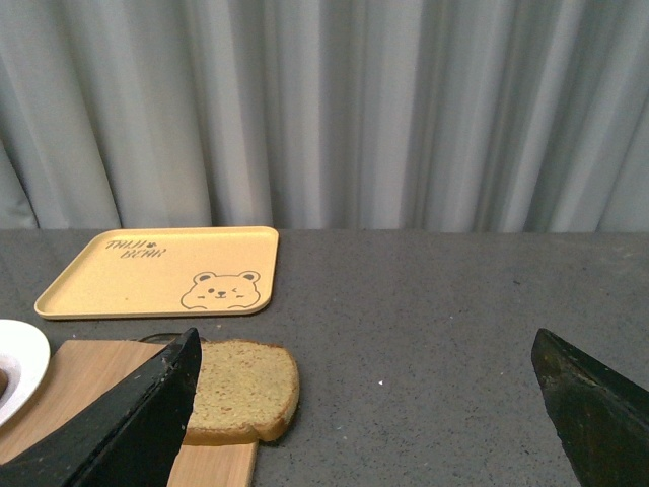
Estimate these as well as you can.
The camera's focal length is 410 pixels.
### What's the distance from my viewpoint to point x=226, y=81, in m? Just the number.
0.612

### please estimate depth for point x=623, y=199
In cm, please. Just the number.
70.0

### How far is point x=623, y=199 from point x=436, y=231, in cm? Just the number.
32.3

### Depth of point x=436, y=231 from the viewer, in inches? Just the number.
29.9

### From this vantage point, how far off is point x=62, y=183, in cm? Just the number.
67.0

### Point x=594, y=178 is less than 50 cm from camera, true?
No

